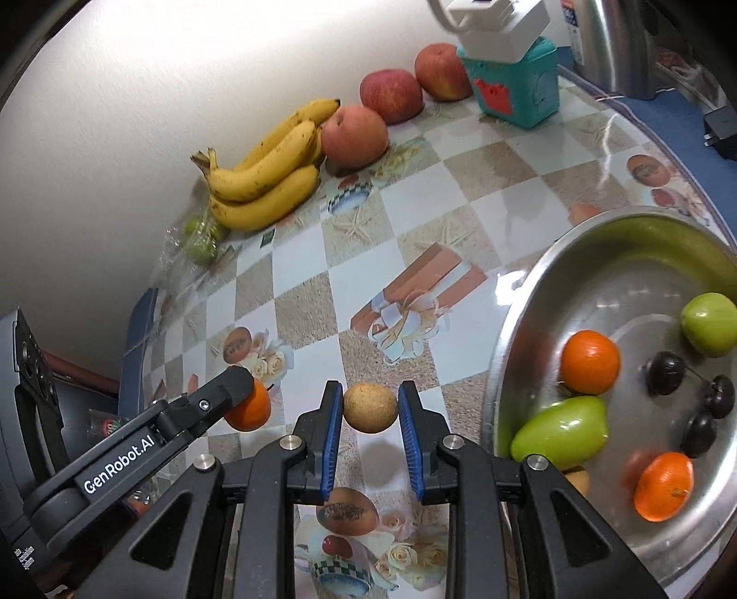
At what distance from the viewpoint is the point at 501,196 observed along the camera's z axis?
0.189 metres

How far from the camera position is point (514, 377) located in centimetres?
13.0

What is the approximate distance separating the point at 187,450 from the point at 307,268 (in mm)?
284

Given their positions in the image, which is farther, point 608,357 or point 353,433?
point 353,433

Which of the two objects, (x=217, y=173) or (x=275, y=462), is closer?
(x=275, y=462)

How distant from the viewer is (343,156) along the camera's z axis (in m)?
0.260

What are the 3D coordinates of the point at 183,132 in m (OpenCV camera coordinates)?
(-0.291, -0.293, 0.305)

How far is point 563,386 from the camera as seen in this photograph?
0.435ft

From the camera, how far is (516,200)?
0.182 metres

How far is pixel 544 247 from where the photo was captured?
0.162m

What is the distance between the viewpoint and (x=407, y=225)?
22.3cm

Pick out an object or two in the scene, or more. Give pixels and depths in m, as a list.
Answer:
- small tan round fruit (371,408): 0.119 m

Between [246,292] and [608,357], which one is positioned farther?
[246,292]

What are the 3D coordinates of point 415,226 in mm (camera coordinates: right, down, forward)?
(39, -73, 219)

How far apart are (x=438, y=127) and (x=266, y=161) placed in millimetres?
196

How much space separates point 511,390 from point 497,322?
0.052 metres

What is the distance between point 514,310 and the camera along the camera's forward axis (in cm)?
13.3

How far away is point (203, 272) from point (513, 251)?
42.6 centimetres
